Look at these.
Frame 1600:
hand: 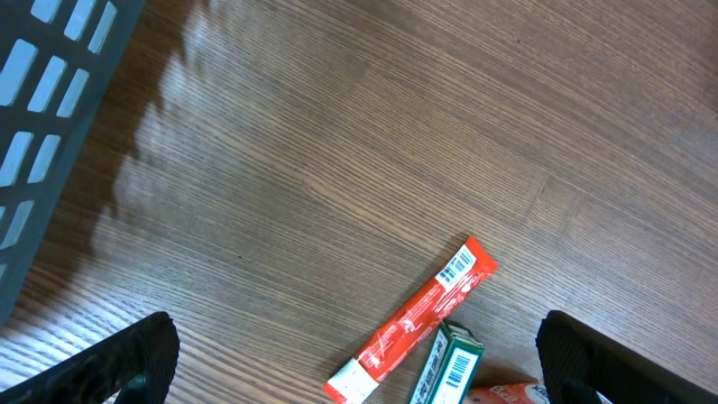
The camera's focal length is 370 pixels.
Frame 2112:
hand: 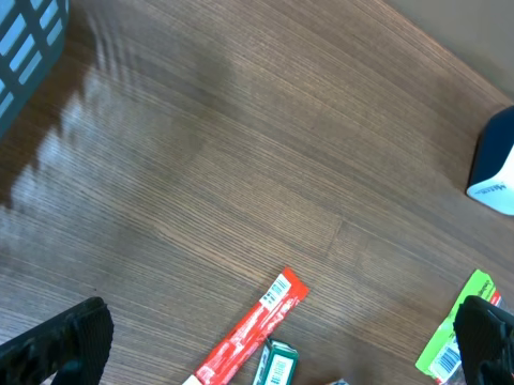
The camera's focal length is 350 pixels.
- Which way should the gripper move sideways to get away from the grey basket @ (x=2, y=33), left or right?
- right
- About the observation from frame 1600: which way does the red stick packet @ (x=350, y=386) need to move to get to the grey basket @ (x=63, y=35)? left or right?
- left
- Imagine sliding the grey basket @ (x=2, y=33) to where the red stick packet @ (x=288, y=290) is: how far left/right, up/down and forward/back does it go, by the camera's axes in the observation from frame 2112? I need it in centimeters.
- right by 16.7 centimetres, then down by 18.6 centimetres, then forward by 13.4 centimetres
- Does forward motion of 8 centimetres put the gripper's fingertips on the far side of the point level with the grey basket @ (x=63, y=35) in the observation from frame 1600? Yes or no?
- no
